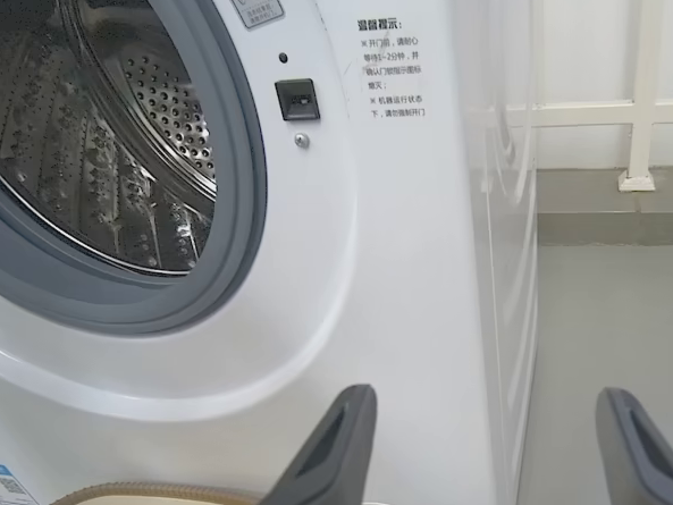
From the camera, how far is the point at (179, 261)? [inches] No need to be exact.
23in
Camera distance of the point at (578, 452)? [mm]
581mm
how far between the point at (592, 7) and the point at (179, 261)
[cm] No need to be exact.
77cm
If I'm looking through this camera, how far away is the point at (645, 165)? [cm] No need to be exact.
96cm
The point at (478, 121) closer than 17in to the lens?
Yes
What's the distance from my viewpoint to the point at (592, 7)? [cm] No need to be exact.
89cm
